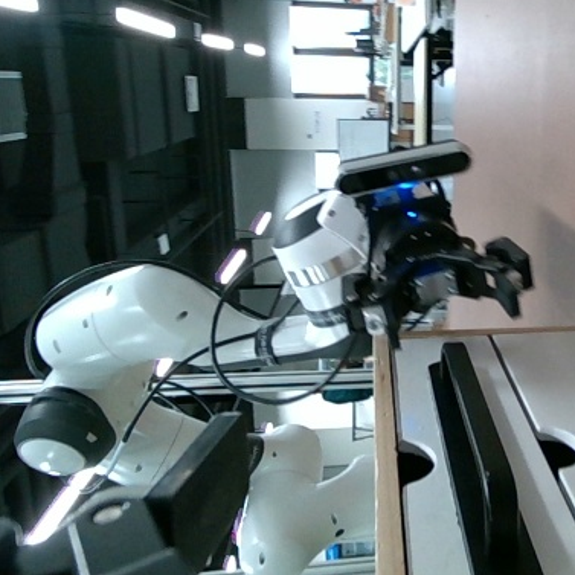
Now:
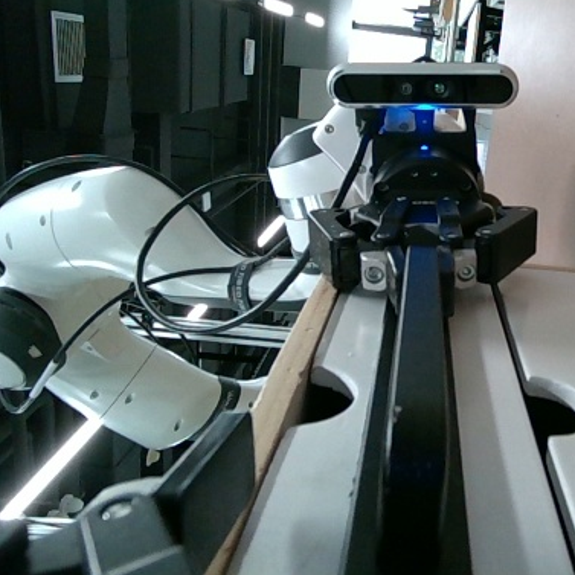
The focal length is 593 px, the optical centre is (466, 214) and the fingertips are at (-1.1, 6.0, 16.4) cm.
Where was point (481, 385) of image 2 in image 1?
[509, 436]
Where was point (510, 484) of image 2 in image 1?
[544, 504]
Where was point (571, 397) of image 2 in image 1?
[568, 437]
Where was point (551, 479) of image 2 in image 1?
[567, 501]
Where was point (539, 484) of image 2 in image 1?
[561, 502]
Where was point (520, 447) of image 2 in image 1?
[545, 479]
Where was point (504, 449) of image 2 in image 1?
[536, 481]
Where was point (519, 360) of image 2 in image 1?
[527, 412]
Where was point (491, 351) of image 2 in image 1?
[507, 403]
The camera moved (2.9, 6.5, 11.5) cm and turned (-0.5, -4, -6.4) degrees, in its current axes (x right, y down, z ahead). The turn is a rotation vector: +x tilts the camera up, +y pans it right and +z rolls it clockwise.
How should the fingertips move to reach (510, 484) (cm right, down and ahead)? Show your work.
Same point in image 1: (544, 504)
Lens distortion: small
With the camera's turn undone = (544, 504) rotated by (0.5, 4, 6.4) degrees = (553, 510)
Parallax in x = 553 - 510 = 43 px
Pixels from centre = 553 - 466 = 87 px
Depth = (focal length * move right - pixels from centre * move ahead) / parallax = (593 * 2.9 - 87 * 11.5) / 43 = (1719.7 - 1000.5) / 43 = 719.2 / 43 = 16.7 cm
Right of the camera = (x - centre x) * depth / focal length = (510 - 466) * 16.7 / 593 = 1.2 cm
Down from the camera = (y - centre y) * depth / focal length = (484 - 214) * 16.7 / 593 = 7.6 cm
From the fingertips = (right, down, depth) - fingertips = (1.2, 7.6, 16.7) - (-1.1, 6.0, 16.4) = (2.3, 1.6, 0.3) cm
If I closed now, would that point be between the fingertips? maybe
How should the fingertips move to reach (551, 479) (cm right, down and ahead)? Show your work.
Same point in image 1: (567, 501)
Lens distortion: small, but the shift is too small to rely on once the turn is undone
Depth ~ 17.4 cm
Right of the camera = (x - centre x) * depth / focal length = (551 - 466) * 17.4 / 593 = 2.5 cm
Down from the camera = (y - centre y) * depth / focal length = (479 - 214) * 17.4 / 593 = 7.8 cm
From the fingertips = (right, down, depth) - fingertips = (2.5, 7.8, 17.4) - (-1.1, 6.0, 16.4) = (3.6, 1.8, 1.0) cm
If I closed now, would that point be between the fingertips? no
